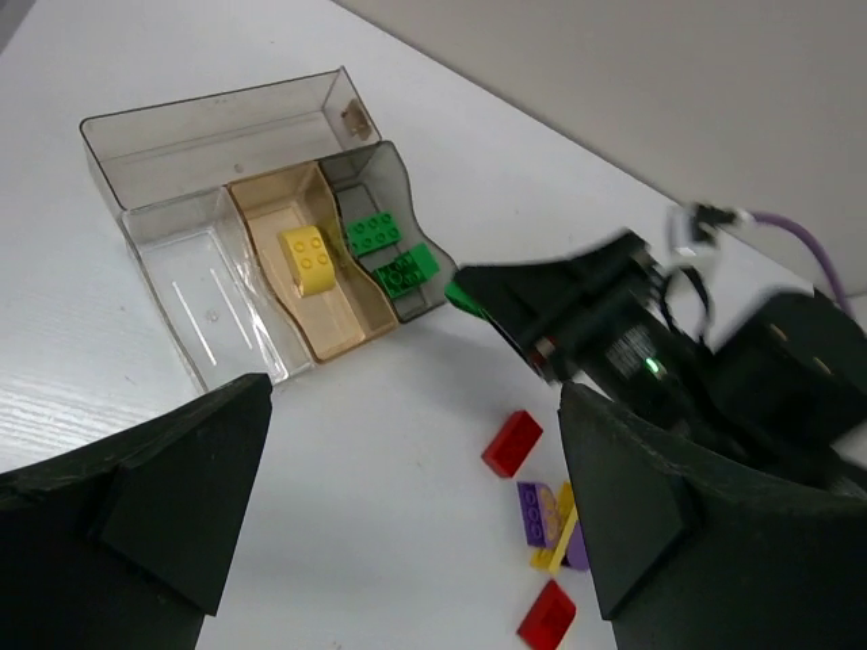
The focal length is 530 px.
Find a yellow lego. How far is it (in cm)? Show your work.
Location: (302, 244)
Edges: (296, 230), (321, 291)
Size in pixels = sqrt((321 - 296)**2 + (291 - 230)**2) = 66 px
Physical size ~ 5.8 cm
Distance from the camera = focal length * physical size / size in pixels = 530 * 5.8 / 66 = 46.6 cm
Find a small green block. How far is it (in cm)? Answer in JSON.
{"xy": [377, 230], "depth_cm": 51.5}
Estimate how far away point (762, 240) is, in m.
0.819
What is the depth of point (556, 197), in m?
0.658
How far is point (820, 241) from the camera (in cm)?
78.6
